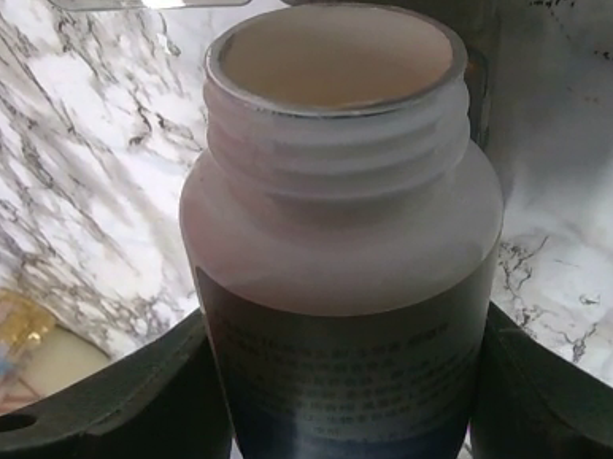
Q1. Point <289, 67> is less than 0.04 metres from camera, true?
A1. No.

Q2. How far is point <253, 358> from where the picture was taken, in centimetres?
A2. About 9.5 centimetres.

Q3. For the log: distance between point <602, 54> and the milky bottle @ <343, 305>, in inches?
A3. About 2.9 inches.

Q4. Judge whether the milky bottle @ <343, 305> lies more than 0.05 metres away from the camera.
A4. Yes.

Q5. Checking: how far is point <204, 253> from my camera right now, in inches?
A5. About 3.5 inches.

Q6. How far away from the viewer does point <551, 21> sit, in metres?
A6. About 0.110 metres.

